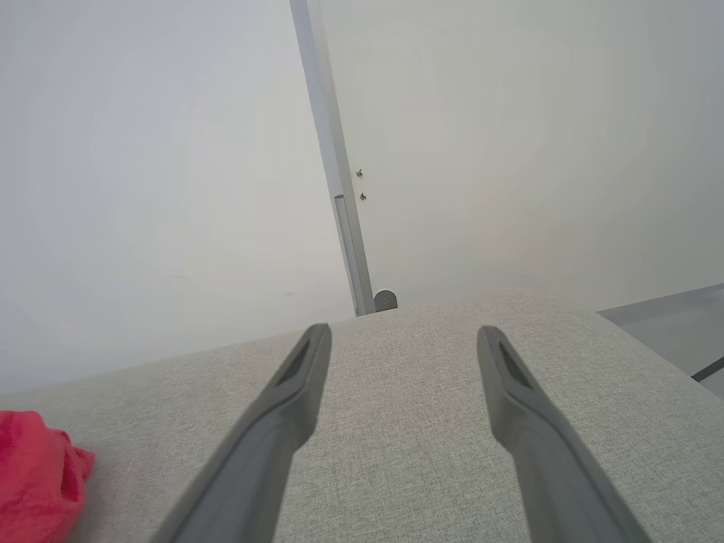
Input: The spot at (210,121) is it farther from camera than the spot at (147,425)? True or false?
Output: true
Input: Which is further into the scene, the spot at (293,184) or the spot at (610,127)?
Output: spot at (610,127)
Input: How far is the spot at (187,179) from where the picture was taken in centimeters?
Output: 55.9
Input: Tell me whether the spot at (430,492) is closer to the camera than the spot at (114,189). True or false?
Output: true
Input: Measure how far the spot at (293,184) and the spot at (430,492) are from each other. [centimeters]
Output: 47.2
